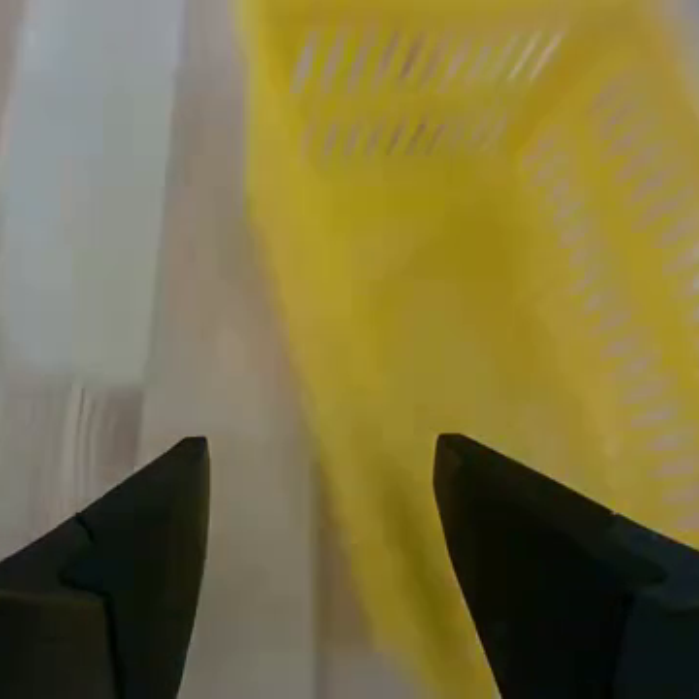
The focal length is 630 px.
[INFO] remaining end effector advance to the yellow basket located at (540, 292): 88 millimeters
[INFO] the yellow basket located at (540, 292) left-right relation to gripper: Right
